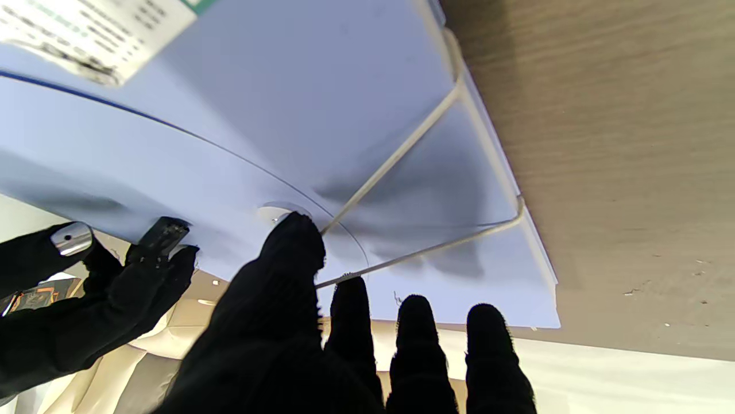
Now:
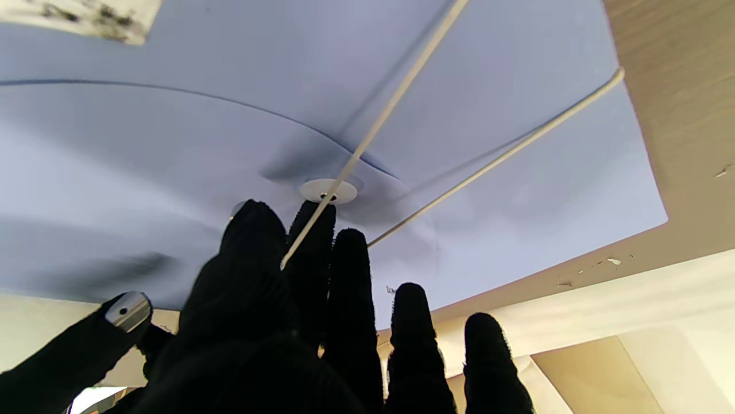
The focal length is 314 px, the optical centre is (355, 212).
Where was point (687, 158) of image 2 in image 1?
[597, 274]
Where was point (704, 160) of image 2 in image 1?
[612, 279]
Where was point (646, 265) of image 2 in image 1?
[562, 338]
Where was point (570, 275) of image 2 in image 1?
hidden
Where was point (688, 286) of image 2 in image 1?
[590, 368]
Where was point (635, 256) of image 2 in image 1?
[553, 328]
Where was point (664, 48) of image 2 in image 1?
[575, 193]
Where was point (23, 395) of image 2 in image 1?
out of view
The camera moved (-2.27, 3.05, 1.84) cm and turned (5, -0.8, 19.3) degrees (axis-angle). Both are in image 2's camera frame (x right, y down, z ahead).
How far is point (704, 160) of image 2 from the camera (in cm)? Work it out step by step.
In image 1: (612, 279)
Lens distortion: too large to triangulate
Depth by eye: about 16.6 cm
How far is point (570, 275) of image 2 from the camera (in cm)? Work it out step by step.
In image 1: hidden, so can't triangulate
Depth by eye: about 32.3 cm
